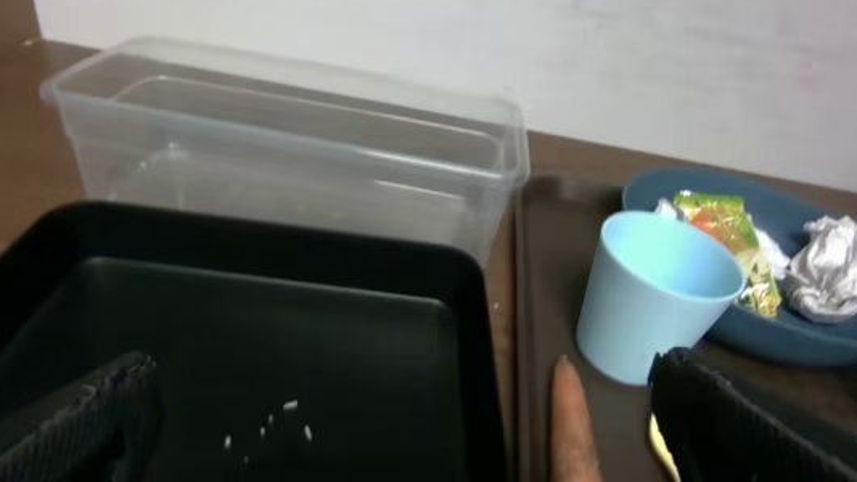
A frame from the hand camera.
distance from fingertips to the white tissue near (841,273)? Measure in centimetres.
Approximately 41.6 centimetres.

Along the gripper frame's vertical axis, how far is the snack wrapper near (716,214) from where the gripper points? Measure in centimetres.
Down: 12.5 centimetres.

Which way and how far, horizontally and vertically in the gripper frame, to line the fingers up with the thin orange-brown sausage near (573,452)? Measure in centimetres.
Right: 8.1 centimetres, down: 14.7 centimetres.

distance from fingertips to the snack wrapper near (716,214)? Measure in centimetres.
Approximately 40.5 centimetres.

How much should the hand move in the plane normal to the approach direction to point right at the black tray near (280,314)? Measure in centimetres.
Left: 7.6 centimetres, down: 13.7 centimetres.

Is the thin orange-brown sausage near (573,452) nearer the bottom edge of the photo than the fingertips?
Yes.

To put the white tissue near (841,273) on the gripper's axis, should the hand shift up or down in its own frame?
Down.

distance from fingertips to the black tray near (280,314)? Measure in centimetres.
Approximately 24.4 centimetres.

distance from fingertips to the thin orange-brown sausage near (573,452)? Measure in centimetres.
Approximately 19.4 centimetres.

